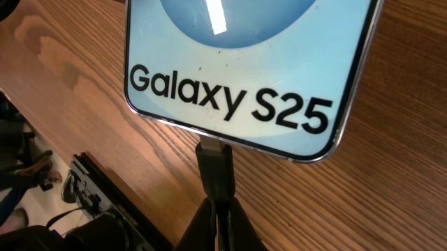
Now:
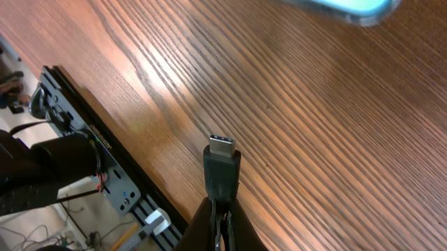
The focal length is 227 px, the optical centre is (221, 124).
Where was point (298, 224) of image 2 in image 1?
out of view
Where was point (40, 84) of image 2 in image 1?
[71, 171]
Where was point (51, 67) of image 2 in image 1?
[79, 154]
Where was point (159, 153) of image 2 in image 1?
[183, 224]
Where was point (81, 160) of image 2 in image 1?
[111, 242]
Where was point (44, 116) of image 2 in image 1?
[75, 201]
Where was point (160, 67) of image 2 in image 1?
[174, 144]
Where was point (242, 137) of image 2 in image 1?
[259, 199]
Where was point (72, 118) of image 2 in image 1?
[100, 199]
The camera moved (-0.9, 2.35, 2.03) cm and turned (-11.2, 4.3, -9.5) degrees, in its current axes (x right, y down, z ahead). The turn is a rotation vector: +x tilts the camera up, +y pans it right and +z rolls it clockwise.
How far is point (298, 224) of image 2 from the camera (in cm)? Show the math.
In image 1: out of view, so can't triangulate
Estimated depth ~ 23.4 cm
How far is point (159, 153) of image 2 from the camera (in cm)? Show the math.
In image 1: (183, 224)
Lens distortion: small
Corrected for the turn = (183, 224) rotated by (11.2, -4.3, 9.5) degrees = (156, 168)
Disparity in y = 168 - 153 = 15 px
Pixels from centre = 168 - 124 = 44 px
Depth = (focal length * move down - pixels from centre * move ahead) / disparity = (227 * 2.35 - 44 * 2.03) / 15 = (533.45 - 89.32) / 15 = 444.13 / 15 = 29.6 cm
